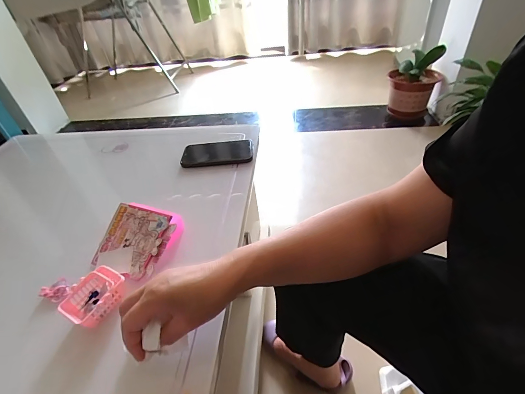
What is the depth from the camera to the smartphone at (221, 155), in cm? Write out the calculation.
Edge pixels: (181, 157), (253, 150)
True span across the view ≈ 15.6 cm
Span in the image = sqrt((253 - 181)^2 + (157 - 150)^2) = 72 px
Focal length ≈ 290 px
Depth = focal length * true span / span in the image = 290 * 15.6 / 72 = 62.8 cm
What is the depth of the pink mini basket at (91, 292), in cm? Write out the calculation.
Edge pixels: (70, 320), (119, 273)
True span across the view ≈ 8.6 cm
Span in the image = sqrt((119 - 70)^2 + (320 - 273)^2) = 68 px
Depth = focal length * true span / span in the image = 290 * 8.6 / 68 = 36.7 cm
